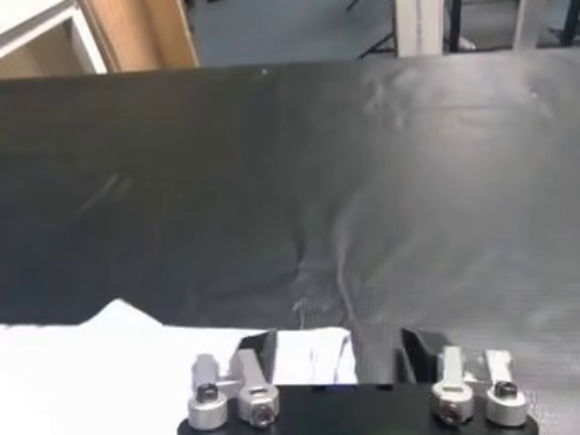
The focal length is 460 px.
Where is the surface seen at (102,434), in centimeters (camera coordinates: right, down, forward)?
(-9.1, 10.6, 22.2)

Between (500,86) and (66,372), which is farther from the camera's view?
(500,86)

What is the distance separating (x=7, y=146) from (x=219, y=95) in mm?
230

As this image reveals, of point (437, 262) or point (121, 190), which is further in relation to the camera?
point (121, 190)

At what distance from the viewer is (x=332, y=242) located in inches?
12.01

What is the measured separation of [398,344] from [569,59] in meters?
0.37

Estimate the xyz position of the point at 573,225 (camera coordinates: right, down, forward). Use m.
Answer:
(0.182, 0.005, 0.278)

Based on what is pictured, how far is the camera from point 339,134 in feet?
1.33

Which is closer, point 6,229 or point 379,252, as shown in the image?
point 379,252

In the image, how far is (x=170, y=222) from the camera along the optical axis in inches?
13.92

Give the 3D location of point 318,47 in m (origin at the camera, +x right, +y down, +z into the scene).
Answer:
(0.179, -1.026, 2.773)

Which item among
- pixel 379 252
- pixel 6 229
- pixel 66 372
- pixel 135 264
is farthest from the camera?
pixel 6 229

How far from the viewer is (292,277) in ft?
0.94

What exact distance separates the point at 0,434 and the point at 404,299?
0.22 metres

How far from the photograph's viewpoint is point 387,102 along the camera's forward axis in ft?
1.43

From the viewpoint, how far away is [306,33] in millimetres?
2984

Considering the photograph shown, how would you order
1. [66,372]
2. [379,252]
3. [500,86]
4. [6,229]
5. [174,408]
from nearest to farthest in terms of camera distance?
[174,408]
[66,372]
[379,252]
[6,229]
[500,86]

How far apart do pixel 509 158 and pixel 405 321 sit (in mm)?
172

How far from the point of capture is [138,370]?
248mm

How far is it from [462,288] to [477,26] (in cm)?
273.2

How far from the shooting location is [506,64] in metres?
0.45

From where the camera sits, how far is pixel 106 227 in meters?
0.36

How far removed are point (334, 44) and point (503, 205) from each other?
8.786 ft
